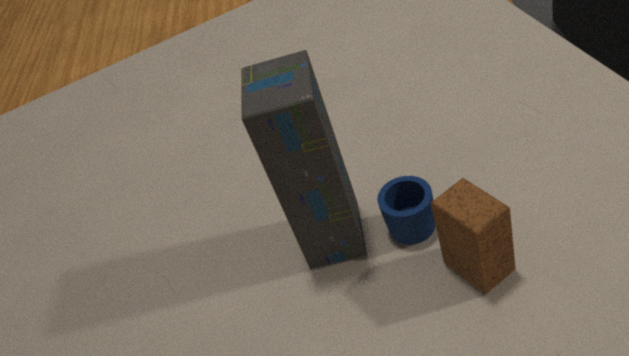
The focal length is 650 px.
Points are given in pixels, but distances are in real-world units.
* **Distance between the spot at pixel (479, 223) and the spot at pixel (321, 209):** 8.5 cm
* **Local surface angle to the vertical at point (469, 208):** 90 degrees
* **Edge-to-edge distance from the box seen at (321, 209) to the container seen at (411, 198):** 1.4 cm
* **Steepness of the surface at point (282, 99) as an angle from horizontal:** 0 degrees
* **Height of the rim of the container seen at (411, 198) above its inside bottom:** 2.1 cm
